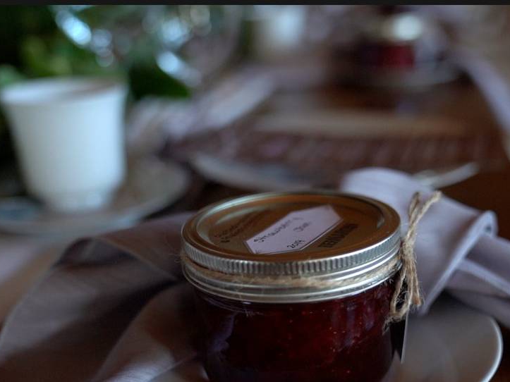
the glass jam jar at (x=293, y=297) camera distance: 375 millimeters
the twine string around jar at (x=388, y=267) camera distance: 392 millimeters
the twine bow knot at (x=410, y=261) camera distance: 402 millimeters
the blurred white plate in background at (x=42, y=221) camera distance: 600 millimeters
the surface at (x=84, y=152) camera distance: 619 millimeters
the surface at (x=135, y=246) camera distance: 459 millimeters
